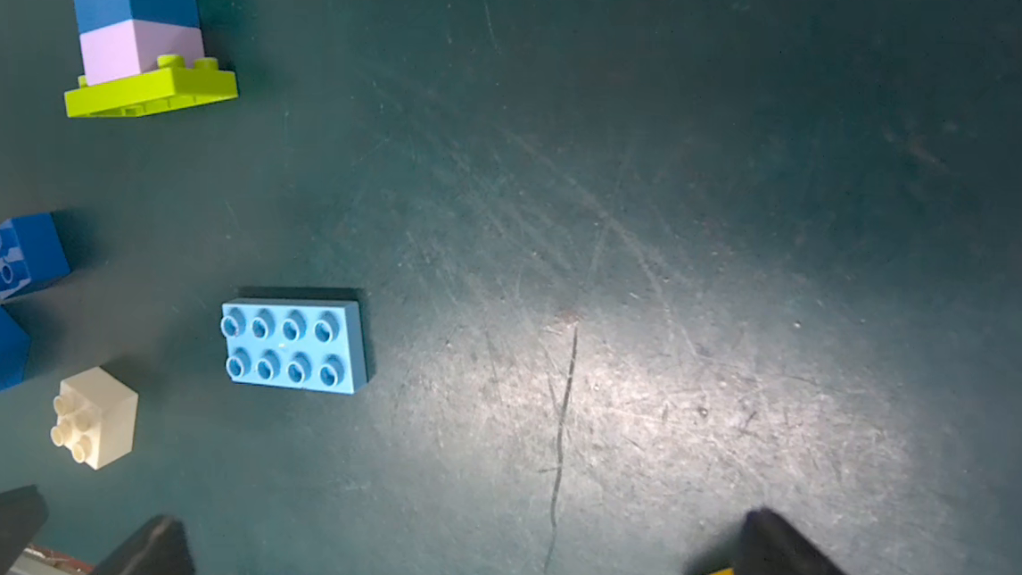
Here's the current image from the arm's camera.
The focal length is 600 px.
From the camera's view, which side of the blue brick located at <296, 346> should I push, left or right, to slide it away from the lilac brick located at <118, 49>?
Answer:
left
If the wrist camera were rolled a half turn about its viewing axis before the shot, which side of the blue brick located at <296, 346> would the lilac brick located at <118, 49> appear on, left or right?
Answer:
right
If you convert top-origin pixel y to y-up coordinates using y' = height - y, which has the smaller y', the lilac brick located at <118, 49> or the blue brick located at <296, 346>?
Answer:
the blue brick
